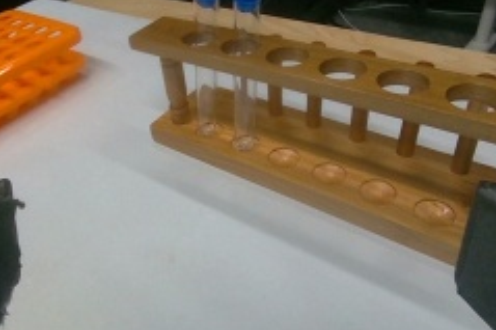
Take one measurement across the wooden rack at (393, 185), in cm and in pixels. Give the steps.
Actual size ≈ 8.9 cm
Opposite edges: (340, 216), (376, 56)
Size in the image = √((376 − 340)² + (216 − 56)²) = 164 px
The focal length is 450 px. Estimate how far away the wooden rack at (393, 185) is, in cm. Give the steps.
Depth = focal length × actual size / size in the image = 450 × 8.9 / 164 = 24.4 cm
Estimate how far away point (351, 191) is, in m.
0.255
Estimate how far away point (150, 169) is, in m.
0.320
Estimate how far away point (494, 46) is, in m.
1.508
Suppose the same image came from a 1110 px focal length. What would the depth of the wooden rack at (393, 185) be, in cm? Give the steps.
Depth = focal length × actual size / size in the image = 1110 × 8.9 / 164 = 60.2 cm
